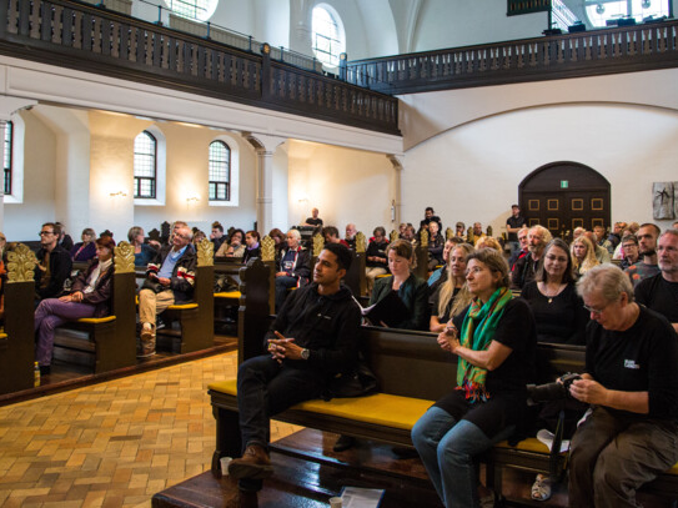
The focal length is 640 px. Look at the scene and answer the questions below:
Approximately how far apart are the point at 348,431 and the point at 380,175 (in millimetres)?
15345

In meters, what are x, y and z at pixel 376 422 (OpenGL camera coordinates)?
(0.19, -0.85, -3.21)

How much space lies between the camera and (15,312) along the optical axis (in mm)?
5386

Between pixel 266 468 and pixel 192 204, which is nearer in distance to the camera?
pixel 266 468

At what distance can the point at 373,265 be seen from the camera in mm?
11049

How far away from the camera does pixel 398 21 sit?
20.0 m

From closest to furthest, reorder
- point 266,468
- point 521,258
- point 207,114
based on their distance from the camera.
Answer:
point 266,468
point 521,258
point 207,114

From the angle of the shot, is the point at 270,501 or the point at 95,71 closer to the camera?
the point at 270,501

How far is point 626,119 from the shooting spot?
568 inches

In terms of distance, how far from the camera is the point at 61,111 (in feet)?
43.8

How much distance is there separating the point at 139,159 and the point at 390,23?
9224 mm

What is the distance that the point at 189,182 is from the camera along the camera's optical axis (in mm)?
16690

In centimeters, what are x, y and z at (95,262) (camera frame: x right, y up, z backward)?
(-245, -9, -647)

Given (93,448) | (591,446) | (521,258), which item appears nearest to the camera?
(591,446)

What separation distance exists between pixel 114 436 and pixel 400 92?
13.9 metres

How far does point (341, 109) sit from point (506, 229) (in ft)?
16.5

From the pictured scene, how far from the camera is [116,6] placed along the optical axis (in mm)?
13904

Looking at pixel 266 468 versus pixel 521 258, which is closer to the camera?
pixel 266 468

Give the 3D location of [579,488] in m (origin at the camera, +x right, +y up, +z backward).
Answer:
(0.98, -0.95, -2.54)

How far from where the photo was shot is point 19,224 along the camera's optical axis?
13.5 m

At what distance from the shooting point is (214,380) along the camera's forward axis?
6.05m

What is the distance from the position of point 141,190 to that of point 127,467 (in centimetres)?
1287

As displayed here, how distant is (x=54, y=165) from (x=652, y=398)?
13888 millimetres
